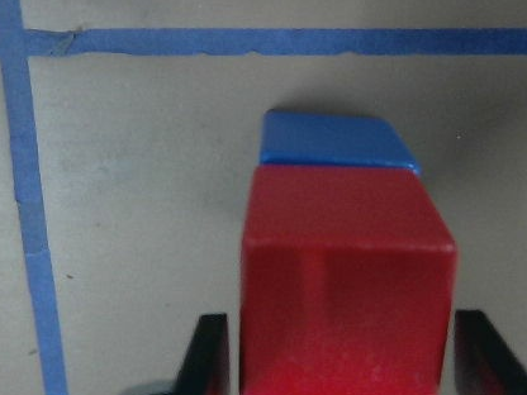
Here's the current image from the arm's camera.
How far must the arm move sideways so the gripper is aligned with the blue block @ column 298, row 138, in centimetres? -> Approximately 1.2 cm left.
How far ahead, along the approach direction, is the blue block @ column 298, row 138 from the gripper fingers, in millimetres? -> It's 35 mm.
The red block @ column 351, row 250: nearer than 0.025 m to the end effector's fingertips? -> no
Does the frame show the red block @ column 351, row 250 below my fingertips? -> No.
